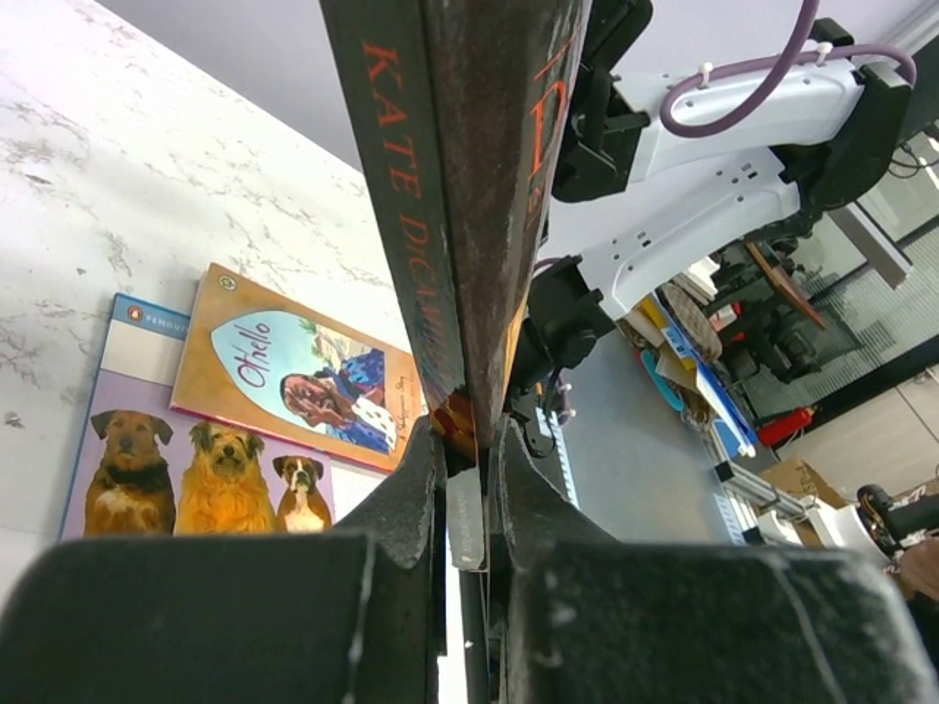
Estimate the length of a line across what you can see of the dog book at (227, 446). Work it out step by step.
True span: about 15.0 cm
Edges: (87, 415), (329, 469)
Apparent span = sqrt((329 - 87)^2 + (469 - 415)^2) = 248 px
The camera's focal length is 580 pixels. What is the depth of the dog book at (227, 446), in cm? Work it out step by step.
Depth = focal length * true span / apparent span = 580 * 15.0 / 248 = 35.1 cm
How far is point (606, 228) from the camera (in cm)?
85.5
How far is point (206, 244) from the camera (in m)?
0.464
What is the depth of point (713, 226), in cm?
50.7
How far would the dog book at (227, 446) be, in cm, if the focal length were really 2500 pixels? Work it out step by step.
Depth = focal length * true span / apparent span = 2500 * 15.0 / 248 = 151.2 cm
